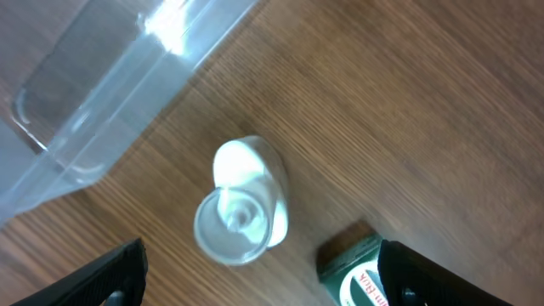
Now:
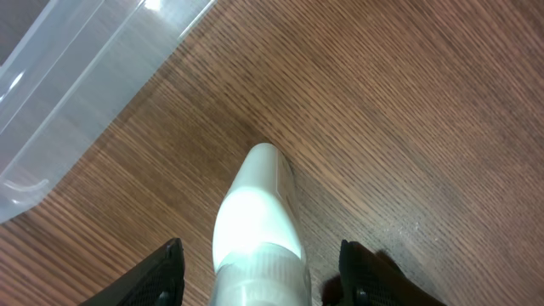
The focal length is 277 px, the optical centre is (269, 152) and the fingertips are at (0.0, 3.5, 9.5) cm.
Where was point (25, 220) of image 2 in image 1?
[84, 197]
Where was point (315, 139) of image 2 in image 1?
[303, 128]
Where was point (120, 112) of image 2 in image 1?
[159, 112]
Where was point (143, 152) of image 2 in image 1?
[174, 141]
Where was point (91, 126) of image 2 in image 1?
[138, 123]
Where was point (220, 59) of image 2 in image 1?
[232, 72]
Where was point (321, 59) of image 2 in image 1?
[305, 70]
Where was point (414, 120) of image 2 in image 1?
[378, 111]
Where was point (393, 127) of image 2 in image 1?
[362, 117]
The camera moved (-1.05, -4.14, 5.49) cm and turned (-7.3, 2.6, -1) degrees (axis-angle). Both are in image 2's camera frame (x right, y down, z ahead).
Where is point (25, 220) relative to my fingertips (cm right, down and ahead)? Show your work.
Match in image 1: (84, 197)
Lens distortion: small
With the camera's turn undone = (84, 197) rotated by (7.3, -2.6, 1) degrees = (67, 159)
Shift in y = 159 - 220 = -61 px
Pixels from centre = 159 - 152 = 7 px
Depth = (focal length · move down - pixels from centre · move ahead) / shift = (277 · (-4.14) - 7 · 5.49) / (-61) = (-1146.78 - 38.43) / (-61) = -1185.21 / (-61) = 19.4 cm
Right of the camera ≈ -17.3 cm
Down from the camera ≈ 4.9 cm
From the fingertips = (right, down, depth) - fingertips = (-17.3, 4.9, 19.4) - (0.0, 3.5, 9.5) = (-17.3, 1.4, 9.9) cm
Would closing now pinch that exact spot? no
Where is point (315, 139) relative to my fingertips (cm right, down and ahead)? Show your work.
Match in image 1: (303, 128)
Lens distortion: small
With the camera's turn undone = (303, 128) rotated by (7.3, -2.6, 1) degrees = (292, 93)
Shift in y = 93 - 139 = -46 px
Pixels from centre = 93 - 152 = -59 px
Depth = (focal length · move down - pixels from centre · move ahead) / shift = (277 · (-4.14) - (-59) · 5.49) / (-46) = (-1146.78 - (-323.91)) / (-46) = -822.87 / (-46) = 17.9 cm
Right of the camera = (x - centre x) · depth / focal length = (315 - 269) · 17.9 / 277 = 3.0 cm
Down from the camera = (y - centre y) · depth / focal length = (139 - 152) · 17.9 / 277 = -0.8 cm
From the fingertips = (right, down, depth) - fingertips = (3.0, -0.8, 17.9) - (0.0, 3.5, 9.5) = (3.0, -4.3, 8.4) cm
Would closing now pinch that exact spot? no
